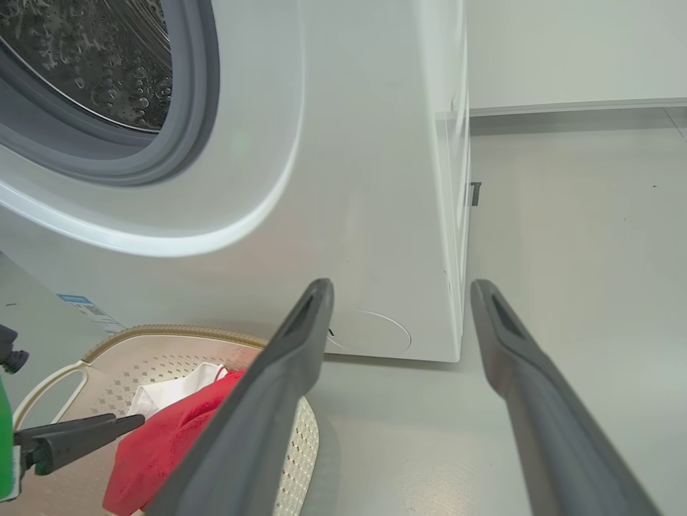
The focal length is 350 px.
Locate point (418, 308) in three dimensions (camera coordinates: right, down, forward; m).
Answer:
(0.072, 0.049, 0.339)

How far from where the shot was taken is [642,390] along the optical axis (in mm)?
353

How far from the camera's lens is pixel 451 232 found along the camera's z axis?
0.962 ft

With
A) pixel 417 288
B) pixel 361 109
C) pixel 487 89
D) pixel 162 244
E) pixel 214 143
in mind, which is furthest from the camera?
pixel 487 89

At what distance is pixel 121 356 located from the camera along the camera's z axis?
1.430ft

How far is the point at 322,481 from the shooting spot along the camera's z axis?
38.2 centimetres

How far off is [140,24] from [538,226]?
70.8cm

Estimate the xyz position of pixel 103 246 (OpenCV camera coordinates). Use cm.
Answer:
(-25.5, -1.3, 40.1)

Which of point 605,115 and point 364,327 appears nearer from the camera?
point 364,327

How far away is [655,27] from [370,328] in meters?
0.725

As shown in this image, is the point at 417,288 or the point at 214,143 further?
the point at 417,288

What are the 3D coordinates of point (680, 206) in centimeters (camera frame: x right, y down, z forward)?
(55.9, -8.5, 51.2)

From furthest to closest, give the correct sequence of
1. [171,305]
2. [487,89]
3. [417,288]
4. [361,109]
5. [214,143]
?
1. [487,89]
2. [171,305]
3. [417,288]
4. [214,143]
5. [361,109]

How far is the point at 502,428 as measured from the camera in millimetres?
365

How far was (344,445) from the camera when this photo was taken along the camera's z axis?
15.81 inches

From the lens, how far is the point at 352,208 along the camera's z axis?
0.866ft

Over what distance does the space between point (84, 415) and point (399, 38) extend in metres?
0.481

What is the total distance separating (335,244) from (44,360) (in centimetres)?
65.4

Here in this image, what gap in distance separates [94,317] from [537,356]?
646 millimetres

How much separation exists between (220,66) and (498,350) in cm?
23.6

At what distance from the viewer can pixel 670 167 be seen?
0.579 meters

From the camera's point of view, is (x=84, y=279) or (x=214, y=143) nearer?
(x=214, y=143)

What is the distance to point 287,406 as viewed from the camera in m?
0.074
